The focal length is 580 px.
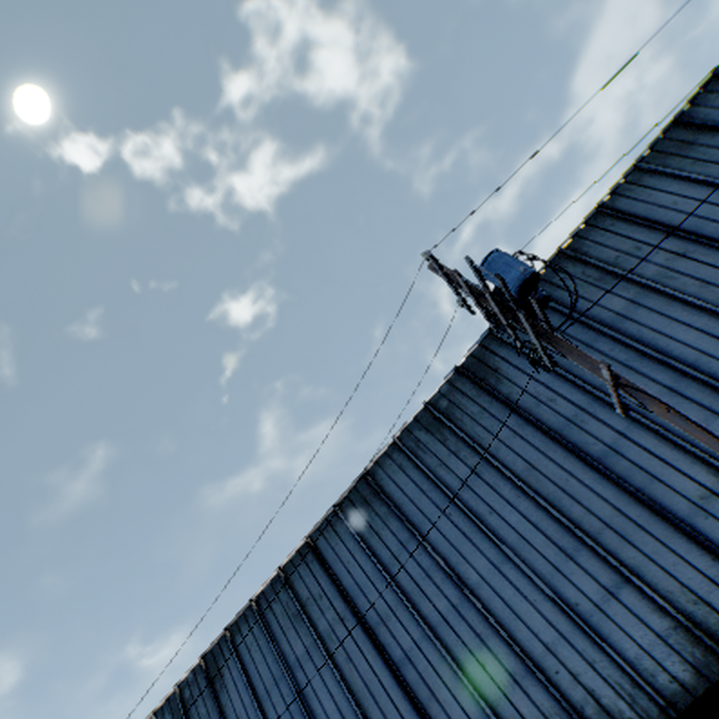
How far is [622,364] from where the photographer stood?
50.2ft

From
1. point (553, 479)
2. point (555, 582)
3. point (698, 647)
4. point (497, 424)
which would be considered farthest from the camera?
point (497, 424)

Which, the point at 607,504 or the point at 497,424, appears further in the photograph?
the point at 497,424

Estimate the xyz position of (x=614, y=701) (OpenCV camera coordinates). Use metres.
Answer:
(5.13, 6.94, 11.73)

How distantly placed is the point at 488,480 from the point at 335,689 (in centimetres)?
711

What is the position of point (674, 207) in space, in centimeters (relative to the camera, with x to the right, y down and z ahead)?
(796, -377, 1667)

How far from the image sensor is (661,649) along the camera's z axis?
11.8m

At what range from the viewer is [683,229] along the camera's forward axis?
638 inches

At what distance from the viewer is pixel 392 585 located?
15775 millimetres

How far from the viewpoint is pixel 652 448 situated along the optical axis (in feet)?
45.5

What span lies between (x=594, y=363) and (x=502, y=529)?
23.1ft

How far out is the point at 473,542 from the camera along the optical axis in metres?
15.1

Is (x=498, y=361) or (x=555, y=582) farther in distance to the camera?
(x=498, y=361)

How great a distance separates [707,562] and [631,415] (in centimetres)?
361

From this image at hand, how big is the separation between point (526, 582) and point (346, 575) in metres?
5.32

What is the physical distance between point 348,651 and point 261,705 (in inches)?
139

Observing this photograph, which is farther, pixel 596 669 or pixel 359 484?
pixel 359 484

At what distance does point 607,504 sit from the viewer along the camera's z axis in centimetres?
1378

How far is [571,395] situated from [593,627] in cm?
567

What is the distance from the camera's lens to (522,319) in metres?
9.14

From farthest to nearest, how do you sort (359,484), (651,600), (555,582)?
(359,484), (555,582), (651,600)

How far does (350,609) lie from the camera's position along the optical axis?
53.0 ft

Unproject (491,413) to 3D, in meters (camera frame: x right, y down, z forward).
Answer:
(3.61, 1.58, 16.71)
